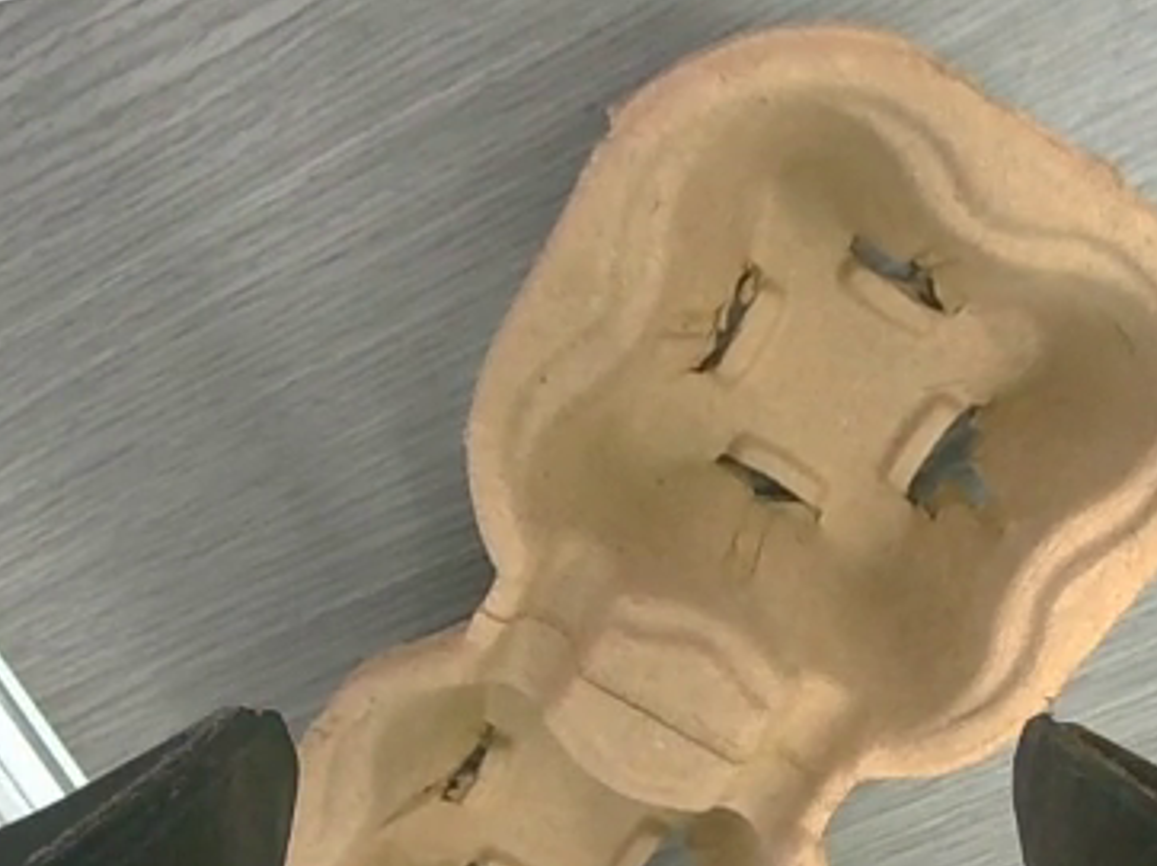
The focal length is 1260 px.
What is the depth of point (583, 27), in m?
0.22
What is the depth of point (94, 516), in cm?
26.2
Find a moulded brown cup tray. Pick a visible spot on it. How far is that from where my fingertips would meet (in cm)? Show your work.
Where the fingertips would meet: pixel (652, 742), depth: about 14.9 cm
Moulded brown cup tray: pixel (851, 413), depth: about 22.8 cm
Ahead = object depth - fingertip depth = 22.8 - 14.9 = 7.9 cm
Right of the fingertips: about 3.4 cm
Down from the fingertips: about -5.0 cm
Total distance = sqrt(ahead^2 + right^2 + down^2) = sqrt(7.9^2 + 3.4^2 + (-5.0)^2) = 9.9 cm
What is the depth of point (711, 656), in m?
0.21
